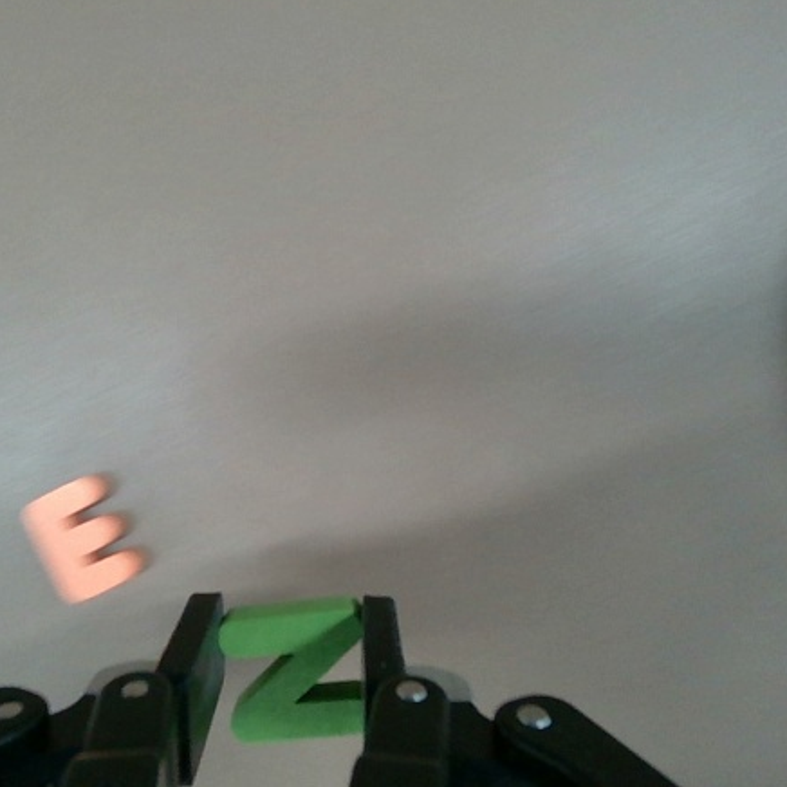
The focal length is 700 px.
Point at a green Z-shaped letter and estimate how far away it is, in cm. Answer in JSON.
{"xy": [286, 704], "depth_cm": 15.5}
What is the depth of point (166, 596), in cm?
20.0
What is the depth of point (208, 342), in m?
0.20
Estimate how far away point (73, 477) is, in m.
0.20
